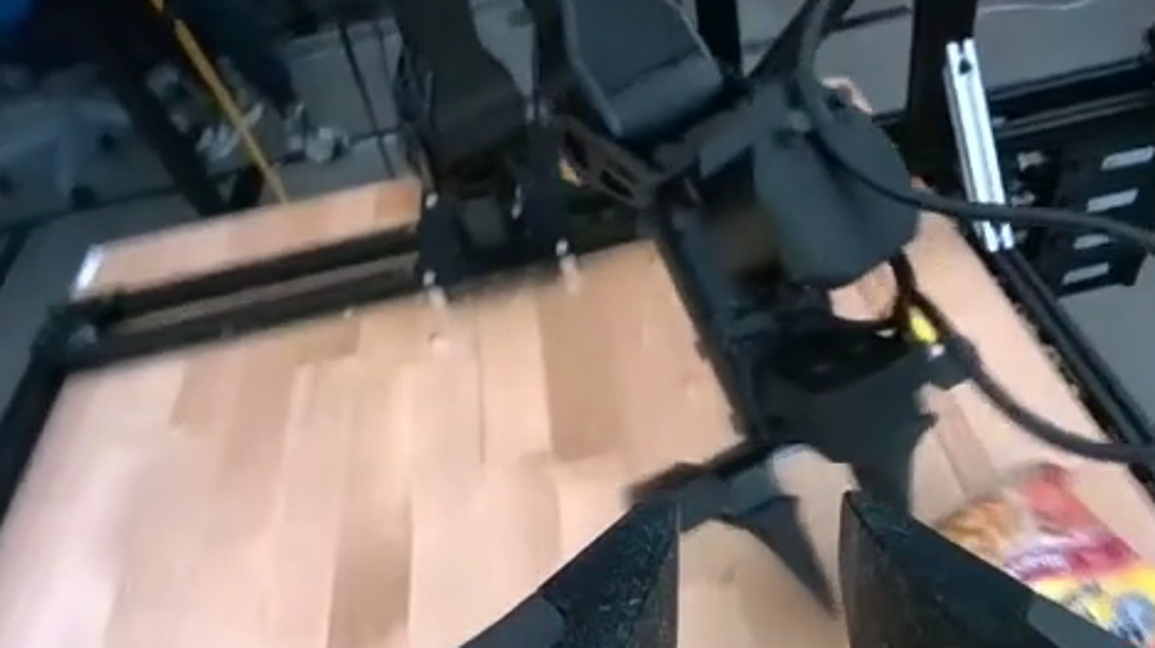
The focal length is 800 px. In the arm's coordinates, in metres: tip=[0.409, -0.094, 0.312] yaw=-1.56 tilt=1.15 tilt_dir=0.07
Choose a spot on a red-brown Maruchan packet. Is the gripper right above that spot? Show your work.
Red-brown Maruchan packet: pixel (1033, 530)
Where the gripper would land: below the picture
Gap right in the picture ≈ 0.136 m
Gap up in the picture ≈ 0.175 m
Picture right, in the arm's axes = (cos(yaw), sin(yaw)) = (cos(-1.56), sin(-1.56)) = (0.011, -1.000)
Picture up, in the arm's axes = (-sin(yaw), cos(yaw)) = (1.000, 0.011)
Move = gap right × picture right + gap up × picture up = 0.136 × (0.011, -1.000) + 0.175 × (1.000, 0.011) = (0.176, -0.134) m
New position = tip + move = (0.409, -0.094) + (0.176, -0.134) = (0.585, -0.228) m
Length of the move = √(0.176² + (-0.134)²) = 0.221 m
Lined up (within 0.02 m)? 0.221 ≥ 0.02, so no
